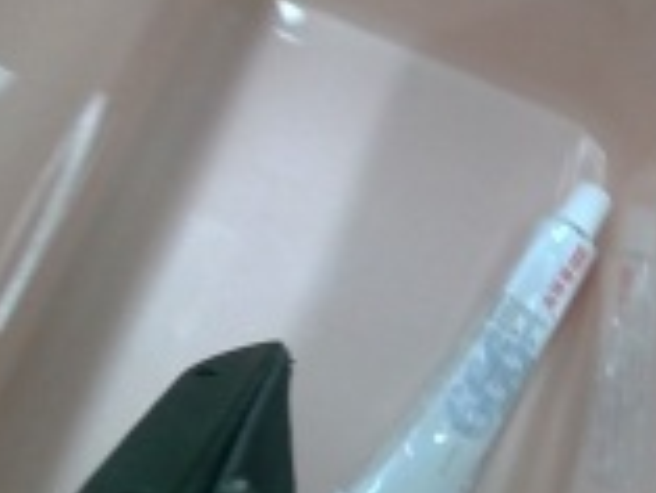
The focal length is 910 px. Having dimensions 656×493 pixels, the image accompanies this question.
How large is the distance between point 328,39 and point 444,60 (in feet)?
0.127

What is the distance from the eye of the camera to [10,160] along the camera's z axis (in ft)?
0.838

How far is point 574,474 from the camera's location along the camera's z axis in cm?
25.0

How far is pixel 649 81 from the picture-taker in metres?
0.266

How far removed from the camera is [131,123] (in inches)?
11.47

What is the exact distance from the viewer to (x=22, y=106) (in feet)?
0.825

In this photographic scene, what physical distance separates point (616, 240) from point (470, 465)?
0.085 m

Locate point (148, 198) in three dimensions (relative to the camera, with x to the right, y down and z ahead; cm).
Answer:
(-5.2, -1.4, 28.5)

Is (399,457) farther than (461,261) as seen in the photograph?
No

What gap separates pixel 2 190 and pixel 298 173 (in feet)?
0.277

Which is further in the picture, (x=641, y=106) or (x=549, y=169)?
(x=549, y=169)

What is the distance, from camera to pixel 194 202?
0.939 ft

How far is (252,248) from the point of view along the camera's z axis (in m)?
0.284

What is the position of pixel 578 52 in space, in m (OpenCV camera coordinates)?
(0.077, -0.059, 0.277)

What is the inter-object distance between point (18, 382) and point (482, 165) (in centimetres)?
15.5

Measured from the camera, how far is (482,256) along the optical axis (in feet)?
0.950

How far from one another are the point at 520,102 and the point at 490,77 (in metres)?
0.013

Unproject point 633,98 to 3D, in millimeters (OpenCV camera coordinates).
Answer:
(95, -46, 277)

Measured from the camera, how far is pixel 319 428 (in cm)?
26.7

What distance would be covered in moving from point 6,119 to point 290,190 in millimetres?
84
